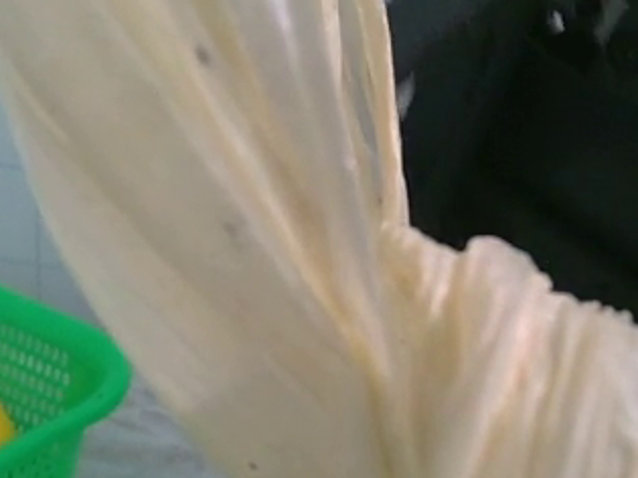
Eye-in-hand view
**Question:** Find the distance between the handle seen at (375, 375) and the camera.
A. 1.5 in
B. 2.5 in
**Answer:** B.

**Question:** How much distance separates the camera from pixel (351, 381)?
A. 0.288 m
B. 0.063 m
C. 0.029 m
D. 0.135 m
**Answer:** B.

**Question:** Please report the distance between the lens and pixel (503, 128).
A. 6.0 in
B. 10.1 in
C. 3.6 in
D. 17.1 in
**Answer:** A.

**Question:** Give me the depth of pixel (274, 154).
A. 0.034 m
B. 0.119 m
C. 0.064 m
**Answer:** C.

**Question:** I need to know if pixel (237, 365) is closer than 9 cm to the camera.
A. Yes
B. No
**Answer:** A.

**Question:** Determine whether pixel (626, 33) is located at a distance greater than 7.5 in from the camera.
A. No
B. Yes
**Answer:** A.

